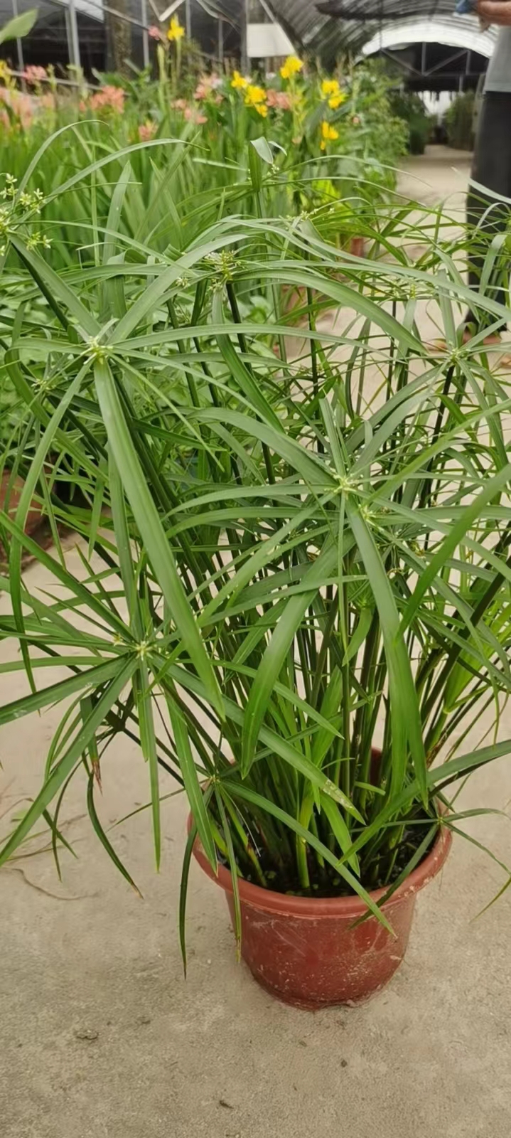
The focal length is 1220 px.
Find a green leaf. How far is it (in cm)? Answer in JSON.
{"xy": [153, 528], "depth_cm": 72.8}
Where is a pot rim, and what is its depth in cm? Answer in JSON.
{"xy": [327, 902], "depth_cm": 107.5}
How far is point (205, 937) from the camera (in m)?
1.310
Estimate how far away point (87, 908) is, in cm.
135.1
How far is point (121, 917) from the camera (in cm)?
133.8
